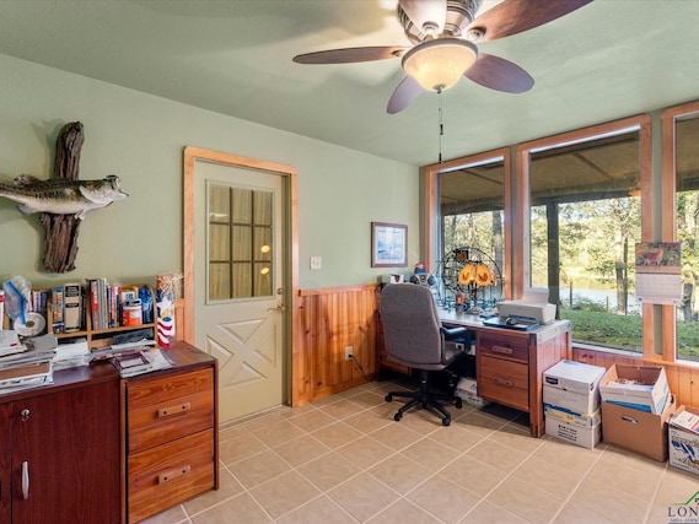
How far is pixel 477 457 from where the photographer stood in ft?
7.32

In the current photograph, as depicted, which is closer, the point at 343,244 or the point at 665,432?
the point at 665,432

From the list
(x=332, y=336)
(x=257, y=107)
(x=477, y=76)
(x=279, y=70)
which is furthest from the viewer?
(x=332, y=336)

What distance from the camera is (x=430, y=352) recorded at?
2.64m

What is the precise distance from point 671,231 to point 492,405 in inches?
74.1

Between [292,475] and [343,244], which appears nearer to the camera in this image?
[292,475]

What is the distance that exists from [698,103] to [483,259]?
1.90 metres

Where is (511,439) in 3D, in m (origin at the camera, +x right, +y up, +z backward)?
(1.13, -1.24, -2.43)

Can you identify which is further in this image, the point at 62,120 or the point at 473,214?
the point at 473,214

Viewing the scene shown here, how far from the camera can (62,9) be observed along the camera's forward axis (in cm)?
156

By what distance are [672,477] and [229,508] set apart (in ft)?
8.05

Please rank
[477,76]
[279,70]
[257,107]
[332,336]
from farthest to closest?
[332,336]
[257,107]
[279,70]
[477,76]

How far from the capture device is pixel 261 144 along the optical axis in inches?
112

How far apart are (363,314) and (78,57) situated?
2.79m

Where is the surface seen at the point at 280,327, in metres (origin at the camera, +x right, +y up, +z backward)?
(-0.59, -0.56, -3.06)

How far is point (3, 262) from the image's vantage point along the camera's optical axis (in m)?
1.90

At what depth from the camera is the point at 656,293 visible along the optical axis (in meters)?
2.53

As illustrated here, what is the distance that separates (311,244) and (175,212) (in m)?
1.12

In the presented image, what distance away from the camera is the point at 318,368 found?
3.20 metres

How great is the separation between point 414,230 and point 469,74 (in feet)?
8.46

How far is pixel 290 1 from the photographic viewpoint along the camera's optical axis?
1496 millimetres

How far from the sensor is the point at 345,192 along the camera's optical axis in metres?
3.41

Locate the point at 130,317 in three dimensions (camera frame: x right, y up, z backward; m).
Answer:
(-1.26, -0.32, -2.07)
